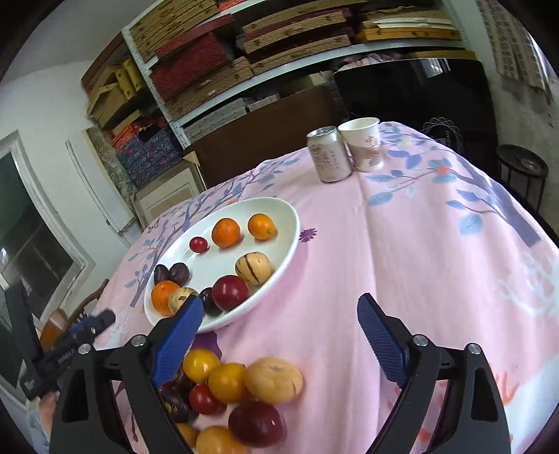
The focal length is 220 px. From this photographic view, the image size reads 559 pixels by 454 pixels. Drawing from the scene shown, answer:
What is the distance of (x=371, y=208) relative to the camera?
0.27 metres

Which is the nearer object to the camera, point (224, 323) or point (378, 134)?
point (224, 323)

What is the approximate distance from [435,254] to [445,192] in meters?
0.10

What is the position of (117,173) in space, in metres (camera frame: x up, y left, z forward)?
(0.495, 1.234, 1.230)

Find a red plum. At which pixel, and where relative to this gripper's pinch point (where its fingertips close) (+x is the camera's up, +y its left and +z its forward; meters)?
(230, 292), offset (-0.016, 0.051, 0.072)

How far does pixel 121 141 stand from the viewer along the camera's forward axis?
1160 mm

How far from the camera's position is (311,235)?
28.2cm

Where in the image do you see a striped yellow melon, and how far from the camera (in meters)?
[252, 268], 0.218 meters

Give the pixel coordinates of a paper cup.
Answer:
(362, 143)

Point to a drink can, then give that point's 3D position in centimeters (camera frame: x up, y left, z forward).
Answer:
[329, 155], at (13.7, -8.1, 33.4)

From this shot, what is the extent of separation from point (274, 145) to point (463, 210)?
1.03 meters

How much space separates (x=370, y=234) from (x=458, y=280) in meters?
0.12

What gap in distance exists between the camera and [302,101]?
92.4 cm

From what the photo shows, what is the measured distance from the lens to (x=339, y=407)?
0.382 ft

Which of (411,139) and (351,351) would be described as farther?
(411,139)

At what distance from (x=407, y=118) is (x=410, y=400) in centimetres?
116.0

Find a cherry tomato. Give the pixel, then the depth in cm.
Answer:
[198,243], 33.7 cm

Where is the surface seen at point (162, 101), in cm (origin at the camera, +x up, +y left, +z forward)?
(80.1, 69.2, 93.3)

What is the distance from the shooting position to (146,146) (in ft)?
3.90

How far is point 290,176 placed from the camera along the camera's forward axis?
1.475 feet

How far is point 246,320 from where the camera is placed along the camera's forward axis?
218 mm

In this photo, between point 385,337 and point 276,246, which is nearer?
point 385,337

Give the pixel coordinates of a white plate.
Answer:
(280, 265)
